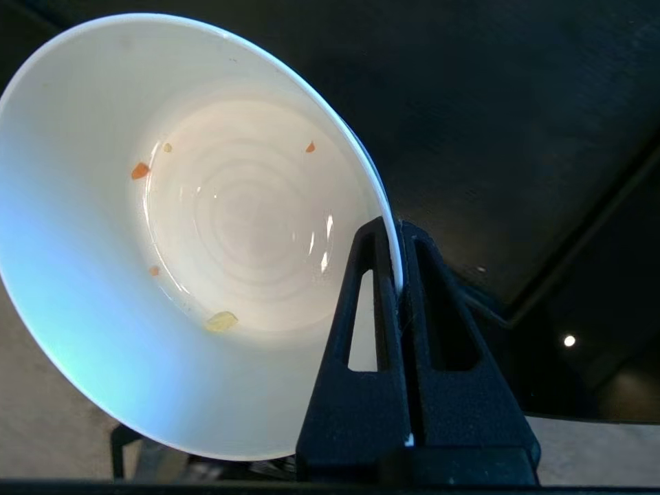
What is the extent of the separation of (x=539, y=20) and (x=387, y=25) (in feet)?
0.253

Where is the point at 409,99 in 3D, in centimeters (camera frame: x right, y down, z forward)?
(4.4, -8.2, 24.5)

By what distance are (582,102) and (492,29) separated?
0.197ft

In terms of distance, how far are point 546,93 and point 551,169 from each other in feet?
0.132

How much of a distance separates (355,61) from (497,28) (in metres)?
0.076

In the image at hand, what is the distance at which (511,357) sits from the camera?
27.1cm

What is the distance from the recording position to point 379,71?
0.244 metres

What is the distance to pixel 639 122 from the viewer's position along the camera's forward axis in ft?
0.713

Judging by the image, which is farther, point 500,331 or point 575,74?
point 500,331

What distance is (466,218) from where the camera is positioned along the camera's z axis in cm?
25.3

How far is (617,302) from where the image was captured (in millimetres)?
247

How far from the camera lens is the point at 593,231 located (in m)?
0.239

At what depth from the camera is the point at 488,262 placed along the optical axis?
258 mm

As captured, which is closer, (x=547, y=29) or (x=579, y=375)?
(x=547, y=29)

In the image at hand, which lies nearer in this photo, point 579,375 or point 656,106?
point 656,106

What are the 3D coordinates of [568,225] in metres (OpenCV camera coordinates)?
(0.134, -0.013, 0.241)

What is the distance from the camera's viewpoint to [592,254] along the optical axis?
243 mm

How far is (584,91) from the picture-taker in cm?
22.0

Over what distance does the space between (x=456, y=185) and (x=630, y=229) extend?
0.099 m

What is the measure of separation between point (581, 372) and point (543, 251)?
0.083 m

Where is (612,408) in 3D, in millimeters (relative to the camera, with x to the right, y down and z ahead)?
(177, 101, 265)
